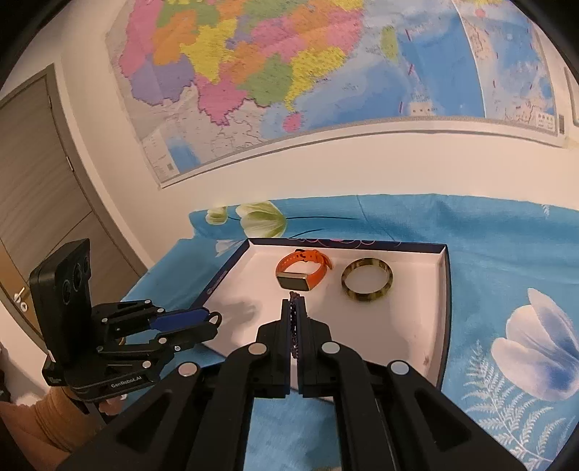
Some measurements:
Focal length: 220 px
the depth at the shallow white-lined box near (416, 326)? (Unit: inches)
7.2 in
What's the camera depth reading for the large map near (289, 73)? (Unit: inches)
9.4 in
Compare the depth of the point at (361, 74) and the point at (193, 214); which is closer to the camera?
the point at (361, 74)
How far back from the lens is the point at (260, 140)? (Unit: inches)
13.5 in
What depth would a depth sensor at the camera report for the point at (180, 83)? (Unit: inches)
12.2 in
how far is the shallow white-lined box near (416, 326) from the large map near (289, 73) in real life
(Unit: inches)
13.8 in
